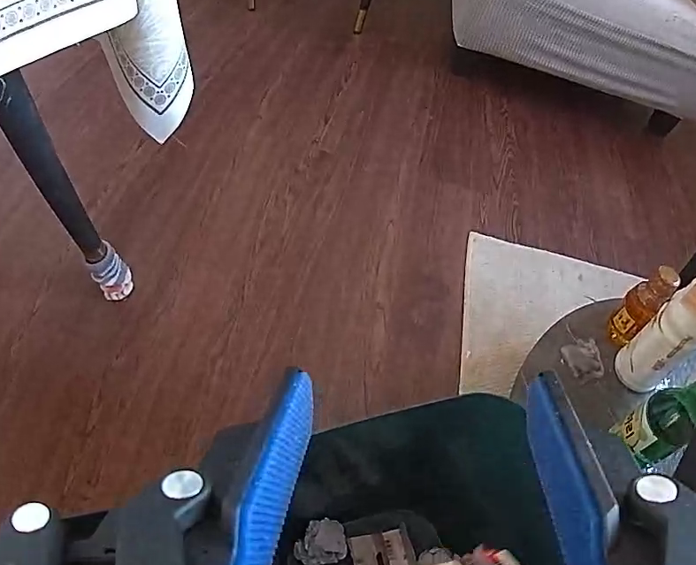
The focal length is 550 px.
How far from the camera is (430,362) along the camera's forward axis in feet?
2.439

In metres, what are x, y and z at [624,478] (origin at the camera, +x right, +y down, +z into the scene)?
(0.043, 0.032, 0.074)

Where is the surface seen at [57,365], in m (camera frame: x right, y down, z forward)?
(-0.393, 0.115, 0.651)

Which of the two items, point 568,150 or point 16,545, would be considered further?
point 568,150

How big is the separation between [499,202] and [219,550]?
37.84 inches

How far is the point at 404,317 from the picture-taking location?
0.783 m

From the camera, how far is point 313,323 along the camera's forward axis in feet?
2.480

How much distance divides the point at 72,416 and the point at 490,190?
0.797 metres

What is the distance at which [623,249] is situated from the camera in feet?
3.083

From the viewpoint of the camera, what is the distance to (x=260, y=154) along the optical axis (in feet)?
3.116

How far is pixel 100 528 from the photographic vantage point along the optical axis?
7.6 centimetres

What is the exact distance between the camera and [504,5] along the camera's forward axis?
1000mm

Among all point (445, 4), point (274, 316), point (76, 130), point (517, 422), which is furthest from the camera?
point (445, 4)

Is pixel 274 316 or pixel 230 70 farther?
pixel 230 70

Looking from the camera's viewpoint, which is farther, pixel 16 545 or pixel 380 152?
pixel 380 152

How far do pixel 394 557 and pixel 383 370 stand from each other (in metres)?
0.258

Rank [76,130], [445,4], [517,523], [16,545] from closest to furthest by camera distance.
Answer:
[16,545] < [517,523] < [76,130] < [445,4]

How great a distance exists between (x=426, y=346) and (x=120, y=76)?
1.725ft

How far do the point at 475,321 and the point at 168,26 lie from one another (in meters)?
0.582

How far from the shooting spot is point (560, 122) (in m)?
1.174

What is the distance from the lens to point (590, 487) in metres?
0.074

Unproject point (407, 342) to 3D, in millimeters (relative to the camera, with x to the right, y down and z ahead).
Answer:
(82, 85, 759)

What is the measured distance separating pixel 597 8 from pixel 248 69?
2.496 ft
